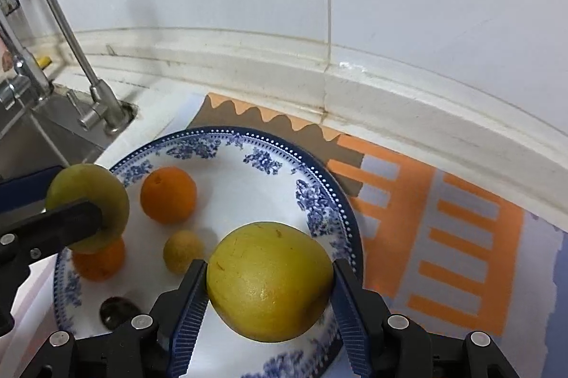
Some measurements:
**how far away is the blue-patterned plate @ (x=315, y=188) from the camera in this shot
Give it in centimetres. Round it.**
19

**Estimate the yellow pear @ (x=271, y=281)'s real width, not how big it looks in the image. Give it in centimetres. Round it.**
5

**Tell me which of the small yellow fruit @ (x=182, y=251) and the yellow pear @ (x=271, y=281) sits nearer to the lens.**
yellow pear

